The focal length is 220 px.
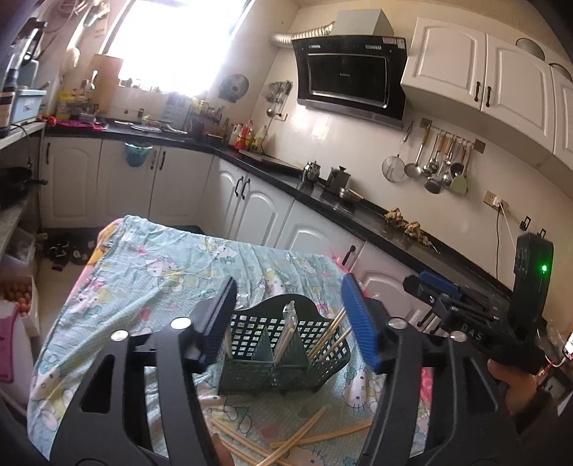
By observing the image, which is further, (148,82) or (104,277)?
(148,82)

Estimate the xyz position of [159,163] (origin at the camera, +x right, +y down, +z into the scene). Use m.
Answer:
(-0.814, -0.420, 1.215)

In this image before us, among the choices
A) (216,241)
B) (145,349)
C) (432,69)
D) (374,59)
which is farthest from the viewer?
(374,59)

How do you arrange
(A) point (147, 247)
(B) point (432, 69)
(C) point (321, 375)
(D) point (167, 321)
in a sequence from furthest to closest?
(B) point (432, 69)
(A) point (147, 247)
(D) point (167, 321)
(C) point (321, 375)

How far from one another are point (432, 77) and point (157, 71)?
1.972 m

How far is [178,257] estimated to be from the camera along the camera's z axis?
503mm

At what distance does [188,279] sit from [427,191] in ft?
4.106

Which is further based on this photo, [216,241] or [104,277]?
[216,241]

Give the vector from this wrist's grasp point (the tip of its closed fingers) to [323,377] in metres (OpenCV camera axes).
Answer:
(0.058, 0.195, 0.152)

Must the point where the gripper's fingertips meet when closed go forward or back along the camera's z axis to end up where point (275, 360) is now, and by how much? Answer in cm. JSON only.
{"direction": "forward", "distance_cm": 10.1}

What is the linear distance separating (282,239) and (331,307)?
569 mm

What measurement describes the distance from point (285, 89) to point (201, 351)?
7.026 ft

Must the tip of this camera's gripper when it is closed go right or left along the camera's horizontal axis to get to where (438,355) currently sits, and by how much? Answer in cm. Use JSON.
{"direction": "right", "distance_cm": 5.4}

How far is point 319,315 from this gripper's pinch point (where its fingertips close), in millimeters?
213

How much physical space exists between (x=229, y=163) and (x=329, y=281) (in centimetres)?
105.2

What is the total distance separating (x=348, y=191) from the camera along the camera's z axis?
114.9 centimetres

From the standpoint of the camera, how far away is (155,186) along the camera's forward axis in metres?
1.273

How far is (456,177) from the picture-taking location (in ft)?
2.940

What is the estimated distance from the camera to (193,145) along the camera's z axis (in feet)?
4.355

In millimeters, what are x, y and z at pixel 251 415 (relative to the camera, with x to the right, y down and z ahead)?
(-49, 268, 229)

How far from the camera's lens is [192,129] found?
164.5cm

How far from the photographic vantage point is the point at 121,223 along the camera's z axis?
496 millimetres

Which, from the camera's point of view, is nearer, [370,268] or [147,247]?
[147,247]

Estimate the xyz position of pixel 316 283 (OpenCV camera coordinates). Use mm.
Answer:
(88, 160, 626)

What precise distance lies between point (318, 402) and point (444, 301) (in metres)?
0.274

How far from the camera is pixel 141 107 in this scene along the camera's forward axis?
1312 mm

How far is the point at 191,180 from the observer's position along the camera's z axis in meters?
1.448
